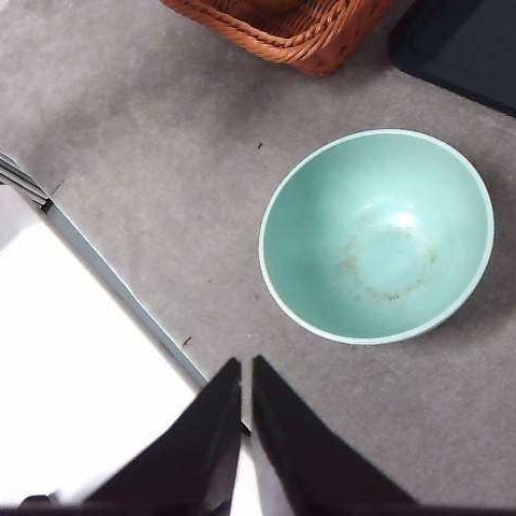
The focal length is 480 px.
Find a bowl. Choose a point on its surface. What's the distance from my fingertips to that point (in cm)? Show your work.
Where the fingertips would meet: pixel (247, 372), depth ≈ 12.3 cm
Bowl: pixel (377, 231), depth ≈ 30.9 cm
Ahead = object depth − fingertip depth = 30.9 − 12.3 = 18.6 cm
Right of the fingertips ≈ 8.4 cm
Down from the fingertips ≈ -4.5 cm
Total distance = √(ahead² + right² + down²) = √(18.6² + 8.4² + (-4.5)²) = 20.9 cm
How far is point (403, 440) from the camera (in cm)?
26.2
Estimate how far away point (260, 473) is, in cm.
10.7
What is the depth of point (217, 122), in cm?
40.2
